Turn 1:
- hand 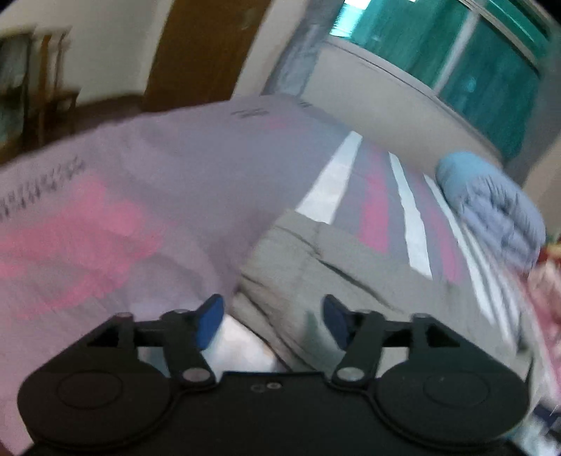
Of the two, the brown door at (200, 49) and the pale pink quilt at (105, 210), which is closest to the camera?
The pale pink quilt.
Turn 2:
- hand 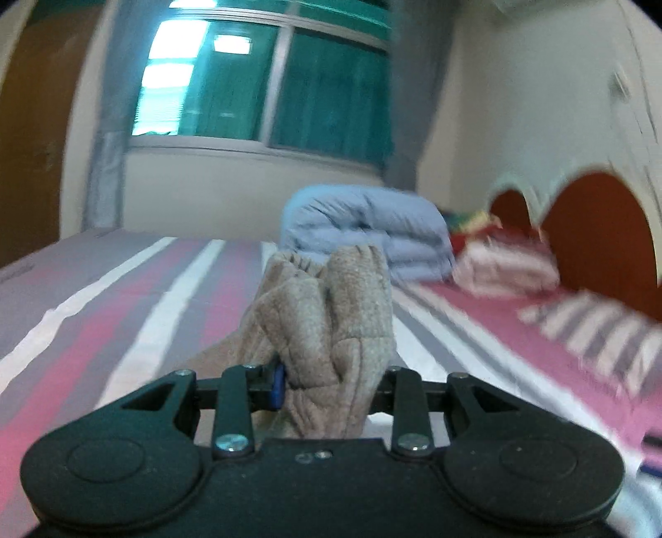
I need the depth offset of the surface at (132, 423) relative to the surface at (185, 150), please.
-125.9cm.
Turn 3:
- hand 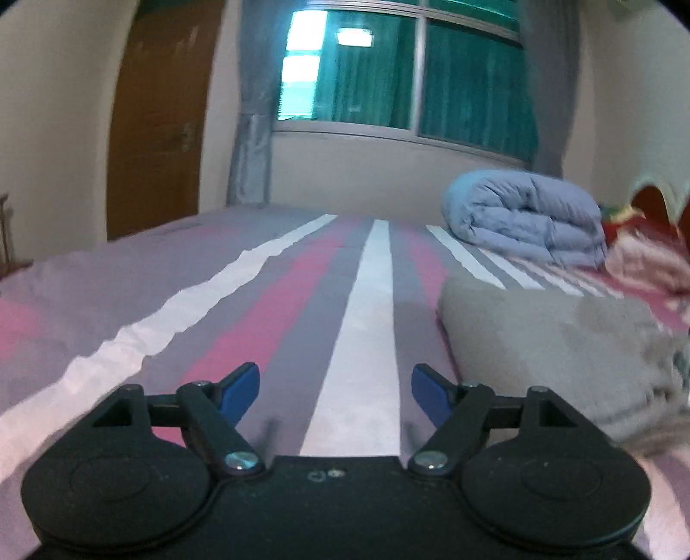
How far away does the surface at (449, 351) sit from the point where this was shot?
29.4cm.
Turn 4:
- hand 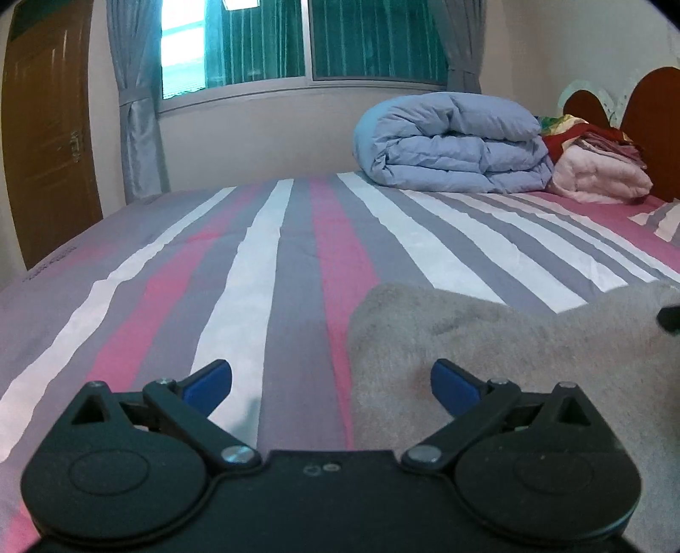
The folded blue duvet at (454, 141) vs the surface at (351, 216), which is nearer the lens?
The surface at (351, 216).
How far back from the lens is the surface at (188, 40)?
106.1cm.
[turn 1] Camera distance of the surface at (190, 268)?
19.9cm.
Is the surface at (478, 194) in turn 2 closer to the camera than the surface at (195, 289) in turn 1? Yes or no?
No.
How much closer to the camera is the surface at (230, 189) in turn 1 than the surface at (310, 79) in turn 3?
114.2cm.
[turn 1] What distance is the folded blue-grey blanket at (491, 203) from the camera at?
69.7cm.
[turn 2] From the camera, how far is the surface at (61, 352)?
28.7cm.
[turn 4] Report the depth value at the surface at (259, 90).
121.5cm.
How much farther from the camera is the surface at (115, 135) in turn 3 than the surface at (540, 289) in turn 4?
107.8cm.
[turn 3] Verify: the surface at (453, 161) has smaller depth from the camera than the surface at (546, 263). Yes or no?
No.
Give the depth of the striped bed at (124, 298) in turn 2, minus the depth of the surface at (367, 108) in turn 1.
-81.4cm.
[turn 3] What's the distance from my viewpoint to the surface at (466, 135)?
147.4cm.
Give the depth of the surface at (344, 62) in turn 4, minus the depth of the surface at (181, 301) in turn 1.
105.9cm.
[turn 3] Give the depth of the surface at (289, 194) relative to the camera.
156.9cm.
